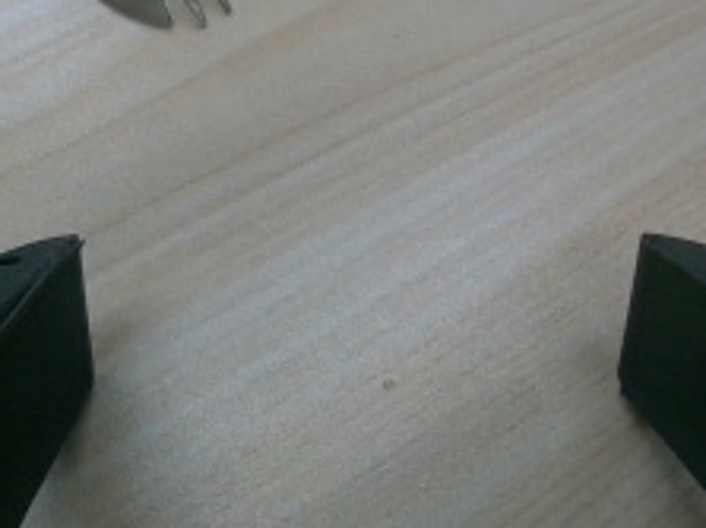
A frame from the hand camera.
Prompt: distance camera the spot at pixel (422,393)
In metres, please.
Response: 0.110

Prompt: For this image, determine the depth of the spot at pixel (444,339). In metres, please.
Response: 0.114

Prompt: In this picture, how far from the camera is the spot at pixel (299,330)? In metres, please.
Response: 0.112

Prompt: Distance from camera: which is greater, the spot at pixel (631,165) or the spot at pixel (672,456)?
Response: spot at pixel (631,165)

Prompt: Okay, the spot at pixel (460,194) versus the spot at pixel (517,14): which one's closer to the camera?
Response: spot at pixel (460,194)

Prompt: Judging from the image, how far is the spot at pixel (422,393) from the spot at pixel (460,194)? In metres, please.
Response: 0.038

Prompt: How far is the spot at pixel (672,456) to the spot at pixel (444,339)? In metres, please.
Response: 0.038

